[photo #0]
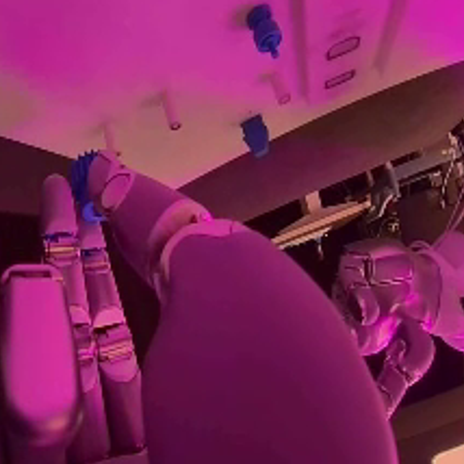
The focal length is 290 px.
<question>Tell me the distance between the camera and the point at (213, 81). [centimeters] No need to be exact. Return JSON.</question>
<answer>{"answer_cm": 18}</answer>
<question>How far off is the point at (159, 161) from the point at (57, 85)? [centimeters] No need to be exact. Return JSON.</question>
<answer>{"answer_cm": 13}</answer>
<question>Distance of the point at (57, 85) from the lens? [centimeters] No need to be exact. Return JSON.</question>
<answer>{"answer_cm": 12}</answer>
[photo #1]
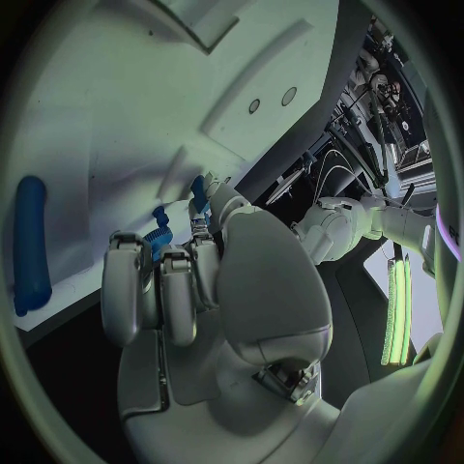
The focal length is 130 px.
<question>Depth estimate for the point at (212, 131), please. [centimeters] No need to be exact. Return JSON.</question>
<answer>{"answer_cm": 9}</answer>
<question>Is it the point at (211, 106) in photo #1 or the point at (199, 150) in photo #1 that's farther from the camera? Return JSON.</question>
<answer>{"answer": "point at (199, 150) in photo #1"}</answer>
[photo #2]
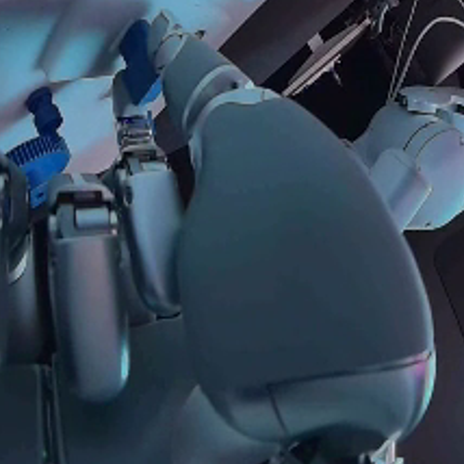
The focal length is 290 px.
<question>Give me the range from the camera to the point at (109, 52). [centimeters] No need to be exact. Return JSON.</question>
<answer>{"answer_cm": 11}</answer>
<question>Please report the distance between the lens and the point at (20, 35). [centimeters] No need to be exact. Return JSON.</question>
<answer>{"answer_cm": 7}</answer>
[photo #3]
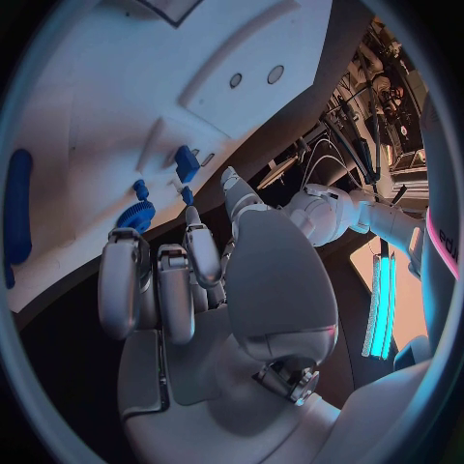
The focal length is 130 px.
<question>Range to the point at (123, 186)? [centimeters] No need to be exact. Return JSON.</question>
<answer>{"answer_cm": 10}</answer>
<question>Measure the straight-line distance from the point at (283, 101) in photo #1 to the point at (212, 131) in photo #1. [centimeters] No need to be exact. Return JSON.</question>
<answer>{"answer_cm": 8}</answer>
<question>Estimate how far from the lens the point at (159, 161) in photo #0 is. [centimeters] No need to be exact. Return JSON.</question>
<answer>{"answer_cm": 25}</answer>
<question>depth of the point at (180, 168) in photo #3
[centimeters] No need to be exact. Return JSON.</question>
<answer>{"answer_cm": 12}</answer>
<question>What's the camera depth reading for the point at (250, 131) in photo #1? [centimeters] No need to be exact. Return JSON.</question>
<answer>{"answer_cm": 12}</answer>
